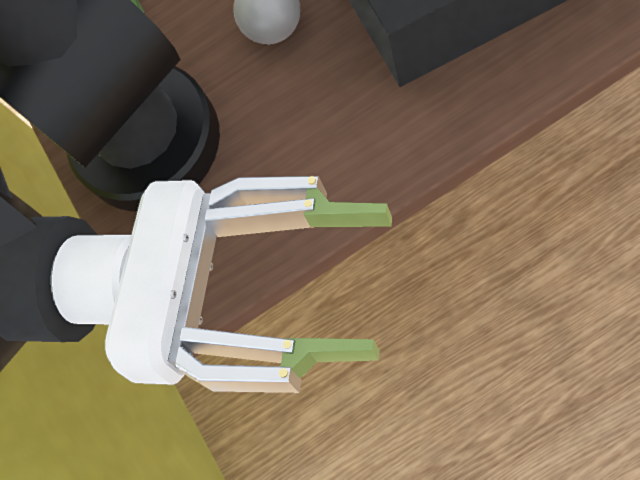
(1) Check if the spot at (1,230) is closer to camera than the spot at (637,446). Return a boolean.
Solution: True
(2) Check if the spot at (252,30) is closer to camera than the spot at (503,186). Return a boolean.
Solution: True
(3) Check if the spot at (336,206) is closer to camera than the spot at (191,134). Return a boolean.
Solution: True
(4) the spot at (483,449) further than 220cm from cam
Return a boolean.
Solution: False
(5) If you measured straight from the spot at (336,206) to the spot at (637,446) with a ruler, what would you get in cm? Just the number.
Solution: 94.3
